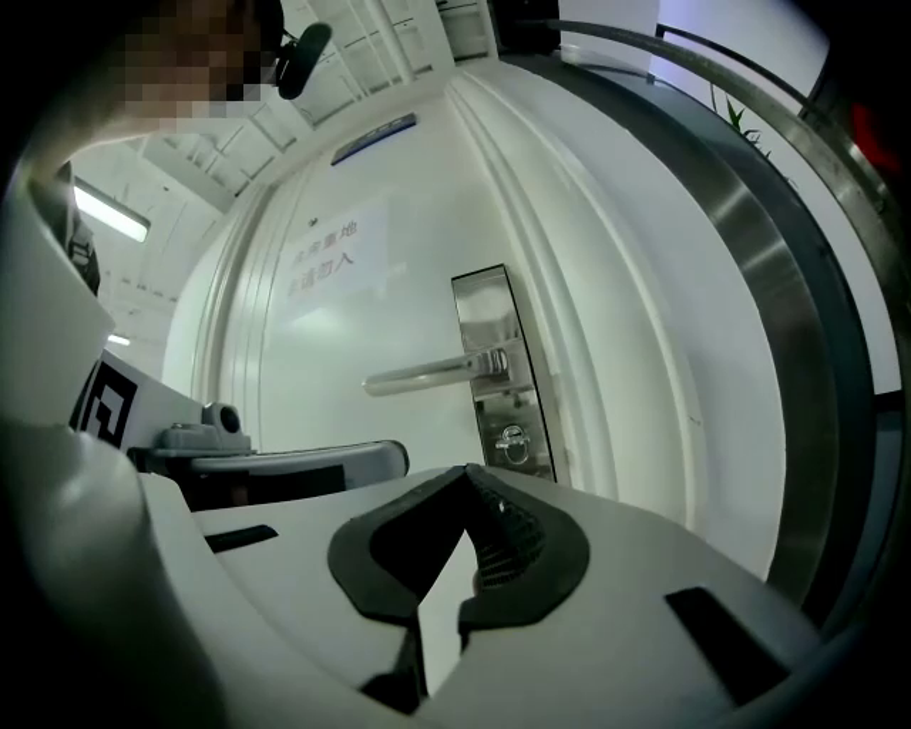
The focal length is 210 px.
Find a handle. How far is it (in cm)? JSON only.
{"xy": [488, 363], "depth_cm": 16.9}
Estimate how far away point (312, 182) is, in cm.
47.4
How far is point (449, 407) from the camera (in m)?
0.237
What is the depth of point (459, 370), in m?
0.170
